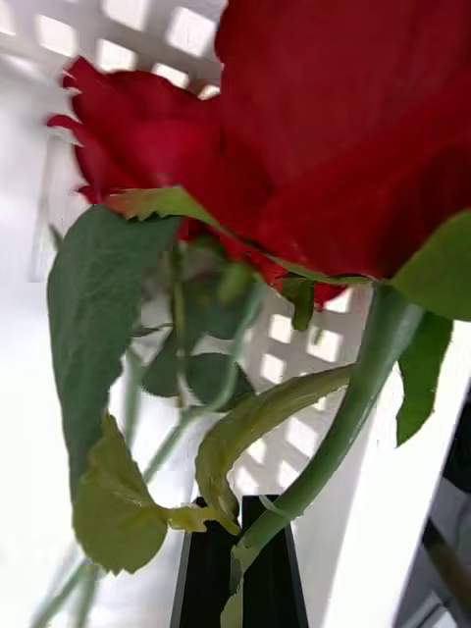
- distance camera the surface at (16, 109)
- ~182 mm
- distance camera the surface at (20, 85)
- ~181 mm
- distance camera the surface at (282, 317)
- ~231 mm
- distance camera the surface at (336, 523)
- ~180 mm
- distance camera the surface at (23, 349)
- ~202 mm
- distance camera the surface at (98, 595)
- ~239 mm
